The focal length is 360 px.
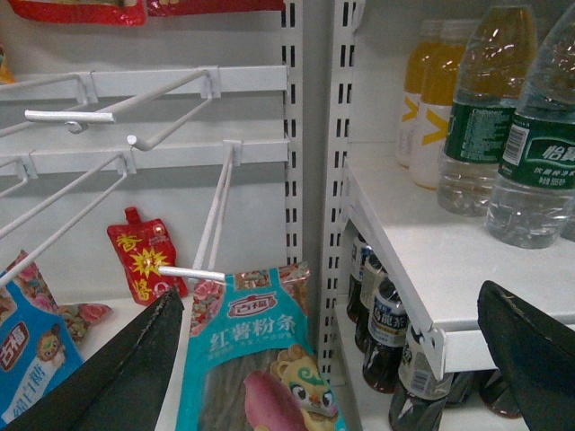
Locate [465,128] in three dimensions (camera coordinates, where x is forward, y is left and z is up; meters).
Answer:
(0.349, -0.162, 0.092)

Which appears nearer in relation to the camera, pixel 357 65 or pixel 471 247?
pixel 471 247

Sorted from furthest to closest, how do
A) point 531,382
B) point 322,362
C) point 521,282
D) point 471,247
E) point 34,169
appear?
1. point 322,362
2. point 34,169
3. point 471,247
4. point 521,282
5. point 531,382

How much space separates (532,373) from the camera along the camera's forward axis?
0.082 metres

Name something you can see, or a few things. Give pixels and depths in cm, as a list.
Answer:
- teal noodle packet [256,358]: 46.1 cm
- red pouch [143,260]: 58.2 cm

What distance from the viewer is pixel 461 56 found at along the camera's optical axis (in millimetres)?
368

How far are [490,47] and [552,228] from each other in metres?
0.172

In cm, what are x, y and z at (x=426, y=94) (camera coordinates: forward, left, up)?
(40.7, -14.5, 14.6)

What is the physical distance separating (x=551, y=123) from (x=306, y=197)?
37.5 cm

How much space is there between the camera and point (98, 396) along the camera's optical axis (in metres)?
0.064

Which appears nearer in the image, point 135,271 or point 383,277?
point 383,277

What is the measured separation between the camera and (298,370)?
1.479 feet

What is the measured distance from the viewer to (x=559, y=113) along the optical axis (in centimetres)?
27.6

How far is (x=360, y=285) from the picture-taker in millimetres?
605

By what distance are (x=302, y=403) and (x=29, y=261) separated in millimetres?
307

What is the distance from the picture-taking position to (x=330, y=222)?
618 mm

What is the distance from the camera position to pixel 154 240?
573 mm

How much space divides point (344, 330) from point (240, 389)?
0.879 feet
